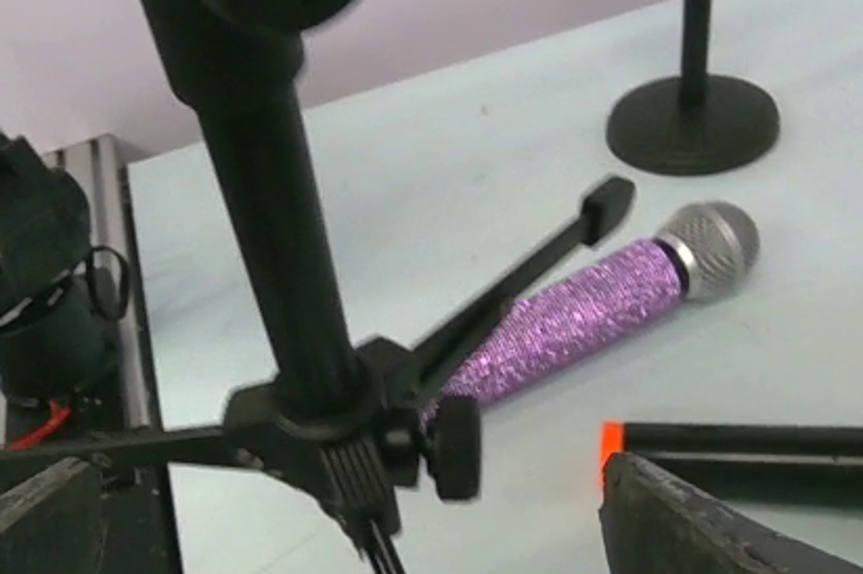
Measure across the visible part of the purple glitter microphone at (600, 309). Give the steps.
True span ≈ 4.2 cm
Edge pixels: (580, 269), (617, 342)
Span in the image = √((617 - 580)² + (342 - 269)²) = 82 px
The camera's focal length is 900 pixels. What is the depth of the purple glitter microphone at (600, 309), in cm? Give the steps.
Depth = focal length × true span / span in the image = 900 × 4.2 / 82 = 46.1 cm
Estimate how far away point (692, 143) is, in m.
0.58
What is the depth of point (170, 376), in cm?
53.4
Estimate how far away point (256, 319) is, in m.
0.56
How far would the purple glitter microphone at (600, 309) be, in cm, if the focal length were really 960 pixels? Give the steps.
Depth = focal length × true span / span in the image = 960 × 4.2 / 82 = 49.2 cm
